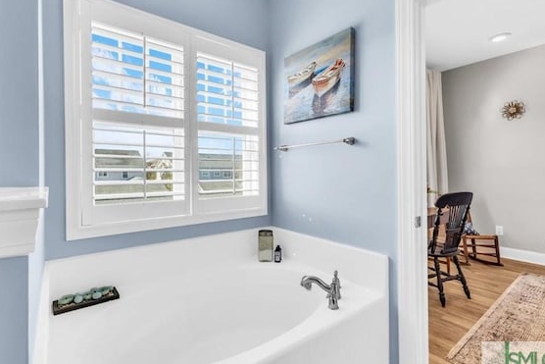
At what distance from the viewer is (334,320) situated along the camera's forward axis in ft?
4.10

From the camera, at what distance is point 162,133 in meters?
1.69

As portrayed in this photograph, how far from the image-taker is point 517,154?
3.51 m

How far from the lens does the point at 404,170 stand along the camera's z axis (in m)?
1.40

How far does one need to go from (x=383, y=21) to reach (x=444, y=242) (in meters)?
2.22

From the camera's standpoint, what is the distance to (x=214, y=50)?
1.89 m

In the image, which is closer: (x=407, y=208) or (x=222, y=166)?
(x=407, y=208)

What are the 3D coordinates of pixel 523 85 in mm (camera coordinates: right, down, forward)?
(3039, -1165, 3410)

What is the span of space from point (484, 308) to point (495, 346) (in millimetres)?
574

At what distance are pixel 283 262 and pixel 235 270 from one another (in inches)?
13.9

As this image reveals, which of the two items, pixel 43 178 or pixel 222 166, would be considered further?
pixel 222 166

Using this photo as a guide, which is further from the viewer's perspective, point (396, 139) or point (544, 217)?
point (544, 217)

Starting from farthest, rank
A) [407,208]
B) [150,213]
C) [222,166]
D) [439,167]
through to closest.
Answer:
[439,167] > [222,166] > [150,213] > [407,208]

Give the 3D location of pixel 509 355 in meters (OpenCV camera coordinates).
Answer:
(1.49, 1.09, 1.83)

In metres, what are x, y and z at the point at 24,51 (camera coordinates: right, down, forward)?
(-0.67, -0.35, 0.74)

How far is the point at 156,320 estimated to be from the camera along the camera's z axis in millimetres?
1503

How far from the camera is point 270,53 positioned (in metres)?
2.19

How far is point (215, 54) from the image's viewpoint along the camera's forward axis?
1.89m

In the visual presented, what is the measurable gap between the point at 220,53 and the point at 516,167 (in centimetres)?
382

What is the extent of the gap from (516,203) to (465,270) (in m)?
1.15

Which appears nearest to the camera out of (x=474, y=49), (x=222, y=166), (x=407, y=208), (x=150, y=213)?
(x=407, y=208)

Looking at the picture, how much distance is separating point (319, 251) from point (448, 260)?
74.9 inches

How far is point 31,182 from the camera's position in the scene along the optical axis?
0.76 metres
